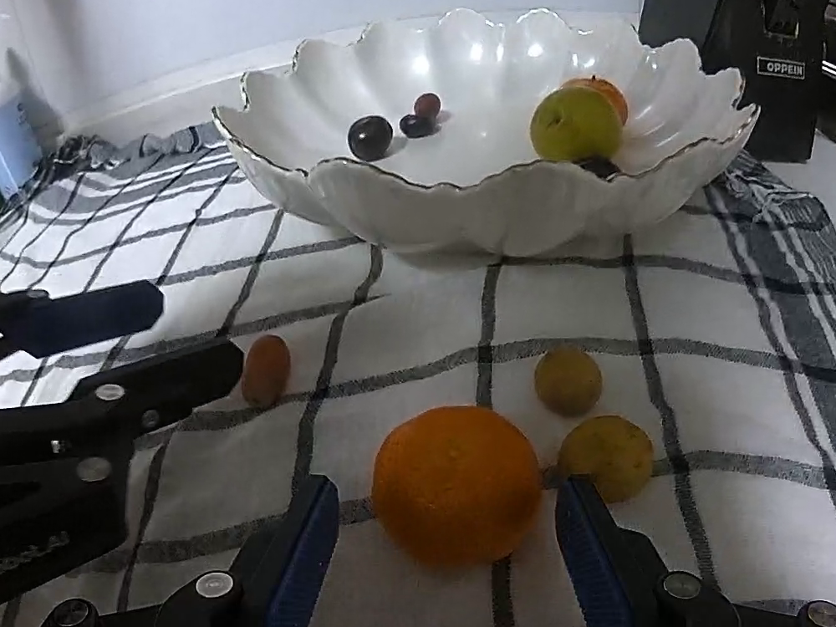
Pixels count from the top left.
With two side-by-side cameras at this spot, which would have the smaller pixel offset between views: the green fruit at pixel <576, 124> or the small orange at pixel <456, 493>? the green fruit
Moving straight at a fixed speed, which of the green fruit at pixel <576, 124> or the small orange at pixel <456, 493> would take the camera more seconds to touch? the green fruit
